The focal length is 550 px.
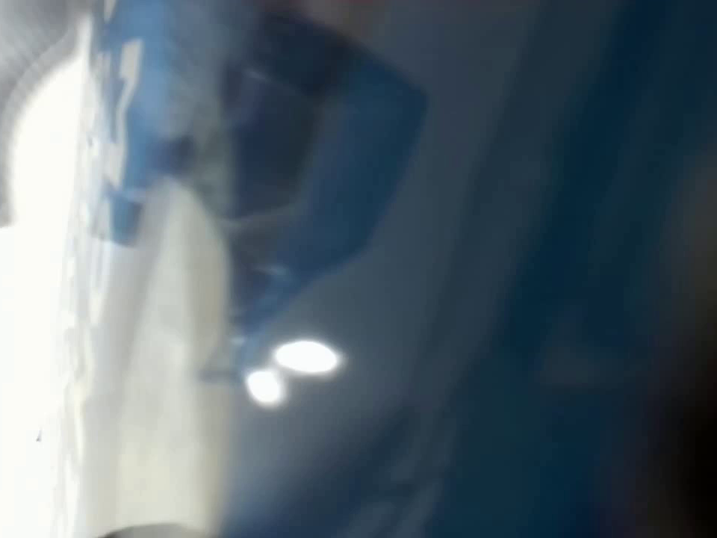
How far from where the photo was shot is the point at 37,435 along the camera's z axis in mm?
242

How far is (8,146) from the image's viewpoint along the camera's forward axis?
205 mm

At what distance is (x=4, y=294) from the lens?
219 mm

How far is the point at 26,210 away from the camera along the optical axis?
21.4 cm

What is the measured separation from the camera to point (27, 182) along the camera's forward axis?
0.21 metres

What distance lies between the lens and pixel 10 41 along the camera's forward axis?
0.20 metres

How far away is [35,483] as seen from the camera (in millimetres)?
250

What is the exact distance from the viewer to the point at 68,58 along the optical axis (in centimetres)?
20.5

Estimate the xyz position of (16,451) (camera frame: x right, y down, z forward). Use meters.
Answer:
(-0.154, 0.082, 0.241)

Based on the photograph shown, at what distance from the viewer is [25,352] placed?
0.23 meters
